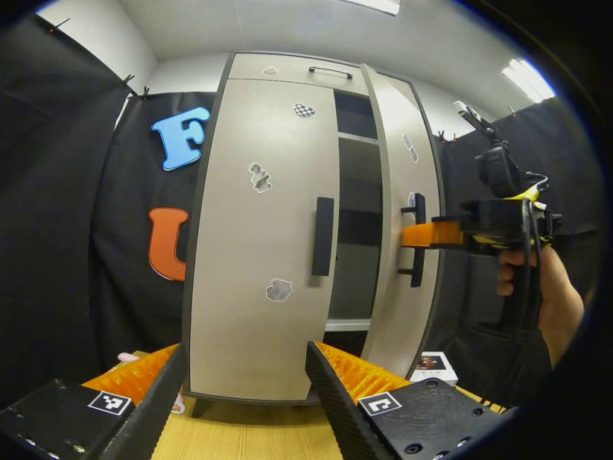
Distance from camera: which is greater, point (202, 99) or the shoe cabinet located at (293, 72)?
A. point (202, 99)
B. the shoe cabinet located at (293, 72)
A
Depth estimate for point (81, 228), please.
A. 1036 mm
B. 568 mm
B
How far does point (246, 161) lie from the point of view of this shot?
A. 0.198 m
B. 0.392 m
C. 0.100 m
B
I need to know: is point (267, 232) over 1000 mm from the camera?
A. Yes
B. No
B
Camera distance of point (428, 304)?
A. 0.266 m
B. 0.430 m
B
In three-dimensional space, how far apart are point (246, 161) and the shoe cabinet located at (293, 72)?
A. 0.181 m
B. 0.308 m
B
